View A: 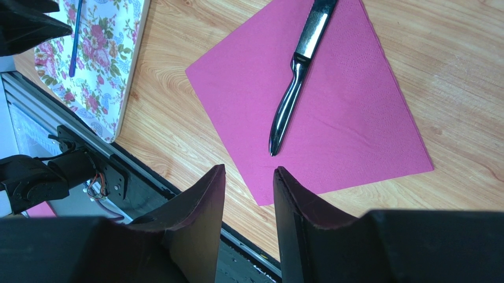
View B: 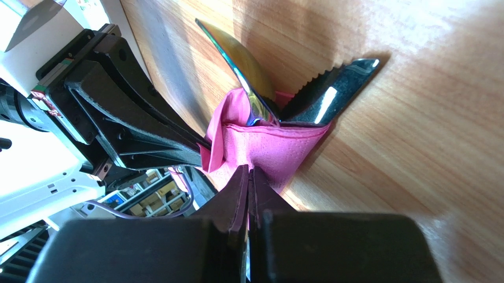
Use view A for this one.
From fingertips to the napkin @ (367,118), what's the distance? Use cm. 14.4 cm.
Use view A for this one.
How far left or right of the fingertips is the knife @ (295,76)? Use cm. 4.6 cm right, approximately.
